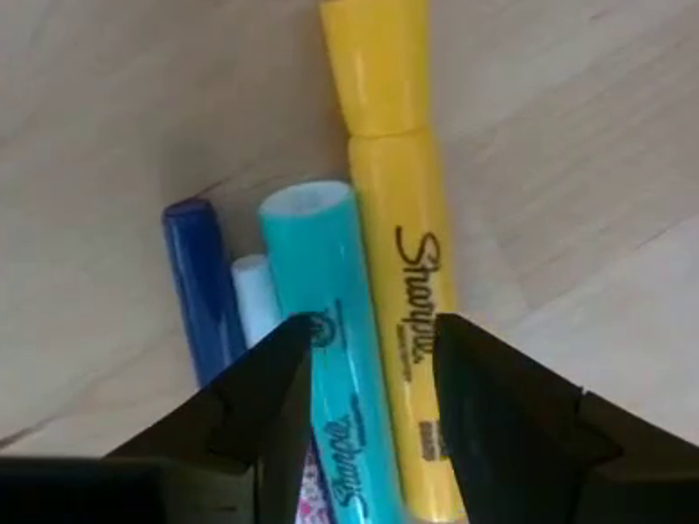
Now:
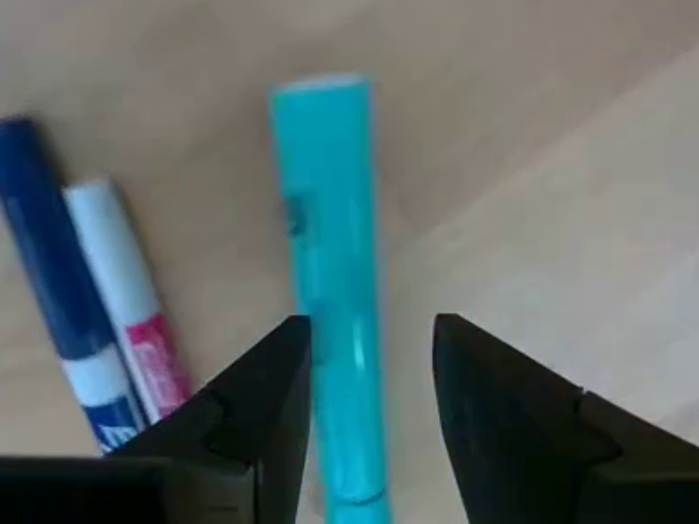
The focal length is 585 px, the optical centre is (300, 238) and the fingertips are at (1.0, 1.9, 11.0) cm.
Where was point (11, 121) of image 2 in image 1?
[198, 205]
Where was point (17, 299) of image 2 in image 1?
[171, 356]
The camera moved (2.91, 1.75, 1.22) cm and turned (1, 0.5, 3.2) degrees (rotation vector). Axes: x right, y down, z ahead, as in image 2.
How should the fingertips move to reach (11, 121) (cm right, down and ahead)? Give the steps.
Match in image 1: (198, 205)
Lens distortion: small
Corrected for the turn = (198, 205) rotated by (-1, -0.5, -3.2) degrees = (191, 221)
Parallax in x = 191 - 11 = 180 px
Pixels from centre = 191 - 300 = -109 px
Depth = (focal length * move right - pixels from centre * move ahead) / parallax = (585 * 2.91 - (-109) * 1.22) / 180 = (1702.35 - (-132.98)) / 180 = 1835.33 / 180 = 10.2 cm
Right of the camera = (x - centre x) * depth / focal length = (11 - 300) * 10.2 / 585 = -5.0 cm
Down from the camera = (y - centre y) * depth / focal length = (121 - 238) * 10.2 / 585 = -2.0 cm
Offset = (right, down, depth) - fingertips = (-5.0, -2.0, 10.2) - (1.0, 1.9, 11.0) = (-6.0, -3.9, -0.8) cm
If I closed now, would that point be between the fingertips? no
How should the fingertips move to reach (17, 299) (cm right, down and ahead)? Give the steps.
Match in image 1: (171, 356)
Lens distortion: small
Corrected for the turn = (171, 356) rotated by (-1, -0.5, -3.2) degrees = (172, 374)
Parallax in x = 172 - 17 = 155 px
Pixels from centre = 172 - 300 = -128 px
Depth = (focal length * move right - pixels from centre * move ahead) / parallax = (585 * 2.91 - (-128) * 1.22) / 155 = (1702.35 - (-156.16)) / 155 = 1858.51 / 155 = 12.0 cm
Right of the camera = (x - centre x) * depth / focal length = (17 - 300) * 12.0 / 585 = -5.8 cm
Down from the camera = (y - centre y) * depth / focal length = (299 - 238) * 12.0 / 585 = 1.3 cm
Offset = (right, down, depth) - fingertips = (-5.8, 1.3, 12.0) - (1.0, 1.9, 11.0) = (-6.8, -0.6, 1.0) cm
If I closed now, would that point be between the fingertips? no
